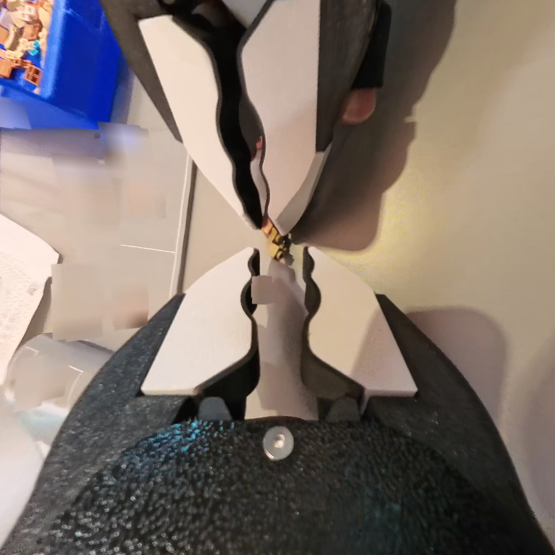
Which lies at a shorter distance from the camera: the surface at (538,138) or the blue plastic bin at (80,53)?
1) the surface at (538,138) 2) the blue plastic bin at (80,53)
1) the surface at (538,138)

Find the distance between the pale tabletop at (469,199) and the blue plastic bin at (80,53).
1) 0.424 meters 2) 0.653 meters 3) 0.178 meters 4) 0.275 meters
4) 0.275 meters

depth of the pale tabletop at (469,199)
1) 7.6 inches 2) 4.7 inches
2) 4.7 inches

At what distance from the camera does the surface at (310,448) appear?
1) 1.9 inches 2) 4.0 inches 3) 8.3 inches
1) 1.9 inches

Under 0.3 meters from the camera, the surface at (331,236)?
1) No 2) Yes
2) Yes

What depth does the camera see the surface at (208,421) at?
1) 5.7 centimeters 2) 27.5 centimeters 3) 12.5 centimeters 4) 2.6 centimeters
1) 5.7 centimeters

